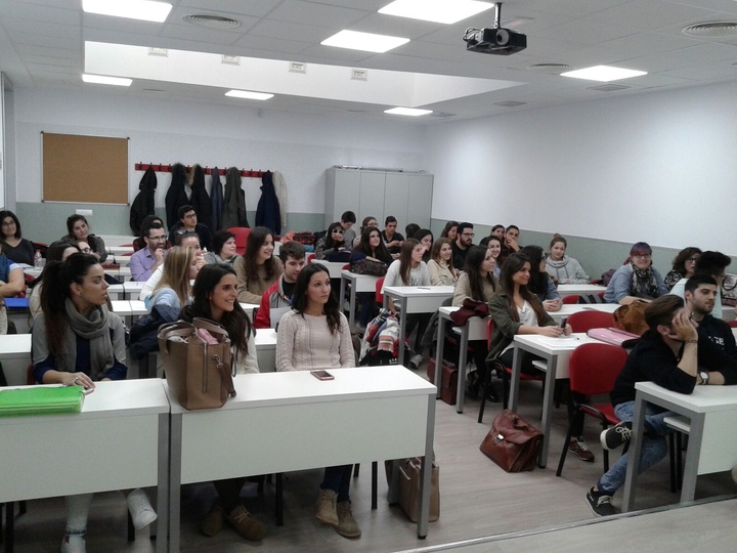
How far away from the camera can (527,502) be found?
3549mm

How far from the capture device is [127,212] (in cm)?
1034

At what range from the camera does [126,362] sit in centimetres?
347

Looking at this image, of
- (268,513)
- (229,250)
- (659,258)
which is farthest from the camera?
(659,258)

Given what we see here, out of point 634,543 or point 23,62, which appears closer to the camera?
point 634,543

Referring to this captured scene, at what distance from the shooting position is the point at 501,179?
10188 millimetres

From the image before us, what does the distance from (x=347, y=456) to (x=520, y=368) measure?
185 cm

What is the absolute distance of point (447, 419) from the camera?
4793 millimetres

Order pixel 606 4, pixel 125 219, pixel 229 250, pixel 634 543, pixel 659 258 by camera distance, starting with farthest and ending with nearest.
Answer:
pixel 125 219 > pixel 659 258 > pixel 229 250 > pixel 606 4 > pixel 634 543

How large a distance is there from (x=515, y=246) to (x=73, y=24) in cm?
592

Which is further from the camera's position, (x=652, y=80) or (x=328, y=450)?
(x=652, y=80)

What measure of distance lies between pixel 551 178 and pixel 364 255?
3472 millimetres

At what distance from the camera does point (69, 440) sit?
94.3 inches

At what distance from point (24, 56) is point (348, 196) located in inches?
230

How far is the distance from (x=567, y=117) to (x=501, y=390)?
4.94 m

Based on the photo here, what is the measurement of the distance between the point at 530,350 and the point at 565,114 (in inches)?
223

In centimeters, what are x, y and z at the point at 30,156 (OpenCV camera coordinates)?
(-524, -186, 971)

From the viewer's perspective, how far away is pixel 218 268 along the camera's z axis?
124 inches

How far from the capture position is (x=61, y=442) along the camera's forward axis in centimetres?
239

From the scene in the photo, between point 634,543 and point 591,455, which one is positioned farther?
point 591,455

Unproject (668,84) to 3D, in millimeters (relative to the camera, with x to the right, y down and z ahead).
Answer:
(3324, -2123, 6941)

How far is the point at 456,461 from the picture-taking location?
404 centimetres

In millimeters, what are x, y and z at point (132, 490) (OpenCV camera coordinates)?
(-1063, 961, 2826)
